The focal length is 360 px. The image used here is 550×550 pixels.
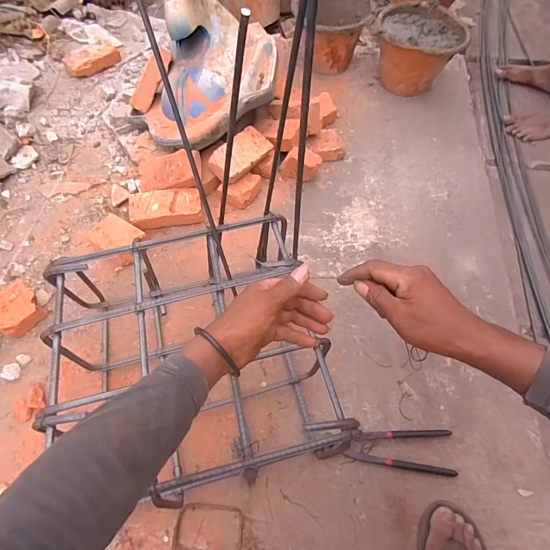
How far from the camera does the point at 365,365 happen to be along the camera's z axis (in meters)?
0.702

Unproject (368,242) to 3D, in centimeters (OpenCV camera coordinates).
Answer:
(22.2, -7.6, 84.4)

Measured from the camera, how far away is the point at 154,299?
2.385 feet

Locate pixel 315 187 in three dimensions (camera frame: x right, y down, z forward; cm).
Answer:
(10.5, -22.6, 92.2)

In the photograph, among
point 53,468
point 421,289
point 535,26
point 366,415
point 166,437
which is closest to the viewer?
point 53,468

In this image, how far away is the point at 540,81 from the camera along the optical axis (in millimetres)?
1304

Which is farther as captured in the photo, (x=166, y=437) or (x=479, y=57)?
(x=479, y=57)

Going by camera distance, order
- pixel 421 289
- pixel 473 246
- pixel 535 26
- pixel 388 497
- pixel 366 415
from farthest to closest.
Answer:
pixel 535 26, pixel 473 246, pixel 366 415, pixel 388 497, pixel 421 289

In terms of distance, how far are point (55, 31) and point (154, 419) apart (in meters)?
1.387

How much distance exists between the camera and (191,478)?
1.357 ft

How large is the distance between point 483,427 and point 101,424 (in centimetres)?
64.6

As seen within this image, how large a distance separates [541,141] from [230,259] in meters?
1.165

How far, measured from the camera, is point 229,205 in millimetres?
863

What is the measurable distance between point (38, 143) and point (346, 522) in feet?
3.593

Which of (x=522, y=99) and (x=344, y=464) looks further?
(x=522, y=99)

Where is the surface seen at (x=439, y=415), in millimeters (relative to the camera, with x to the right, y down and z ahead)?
(297, 254, 652)

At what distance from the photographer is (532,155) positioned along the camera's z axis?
1.205 m

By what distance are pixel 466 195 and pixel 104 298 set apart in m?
0.896

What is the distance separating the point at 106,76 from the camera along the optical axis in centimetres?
108.0

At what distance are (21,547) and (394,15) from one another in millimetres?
1317

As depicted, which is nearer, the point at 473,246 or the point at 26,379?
the point at 26,379

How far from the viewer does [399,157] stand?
980mm

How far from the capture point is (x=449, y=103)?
3.461ft
